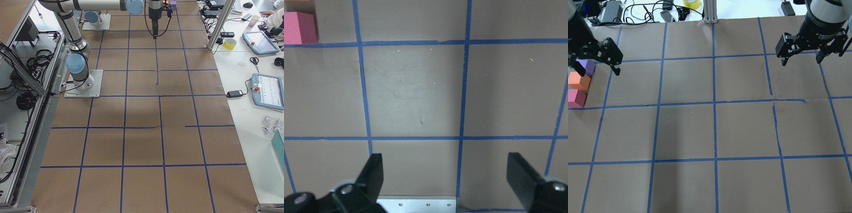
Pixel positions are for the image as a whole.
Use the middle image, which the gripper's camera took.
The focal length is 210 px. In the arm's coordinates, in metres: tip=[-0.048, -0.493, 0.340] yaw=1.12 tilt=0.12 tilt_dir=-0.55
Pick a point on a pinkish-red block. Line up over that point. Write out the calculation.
Pinkish-red block: pixel (300, 28)
Where the gripper would land: (439, 75)
Error right in the picture ≈ -0.270 m
Error up in the picture ≈ 0.107 m
Picture right, in the arm's axes = (cos(yaw), sin(yaw)) = (cos(1.12), sin(1.12)) = (0.436, 0.900)
Picture up, in the arm's axes = (-sin(yaw), cos(yaw)) = (-0.900, 0.436)
Move = error right · picture right + error up · picture up = -0.270 · (0.436, 0.900) + 0.107 · (-0.900, 0.436) = (-0.214, -0.196) m
Target = tip + move = (-0.048, -0.493) + (-0.214, -0.196) = (-0.262, -0.689) m
Distance to move = √((-0.214)² + (-0.196)²) = 0.290 m
Already lined up (within 0.02 m)? 0.290 ≥ 0.02, so no
